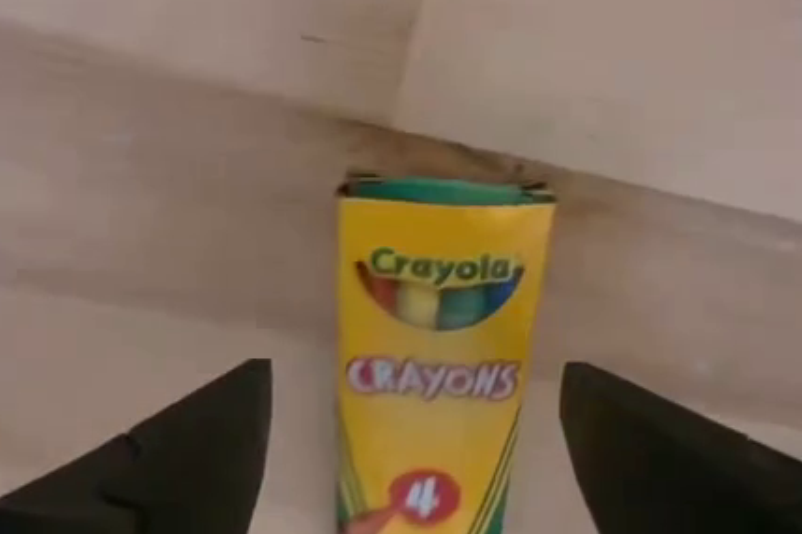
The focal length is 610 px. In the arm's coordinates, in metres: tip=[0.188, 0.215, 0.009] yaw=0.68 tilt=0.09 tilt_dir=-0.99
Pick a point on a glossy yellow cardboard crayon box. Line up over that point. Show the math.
Glossy yellow cardboard crayon box: at (432, 398)
Going straight down, the gripper lands at: (429, 383)
Offset right in the picture ≈ 0.000 m
Offset up in the picture ≈ 0.001 m
Picture right, in the arm's axes = (cos(yaw), sin(yaw)) = (cos(0.68), sin(0.68)) = (0.778, 0.629)
Picture up, in the arm's axes = (-sin(yaw), cos(yaw)) = (-0.629, 0.778)
Move = offset right · picture right + offset up · picture up = 0.000 · (0.778, 0.629) + 0.001 · (-0.629, 0.778) = (-0.001, 0.001) m
Target = tip + move = (0.188, 0.215) + (-0.001, 0.001) = (0.187, 0.216) m
Length of the move = √((-0.001)² + 0.001²) = 0.001 m
Lined up before moving (within 0.02 m)? 0.001 < 0.02, so yes
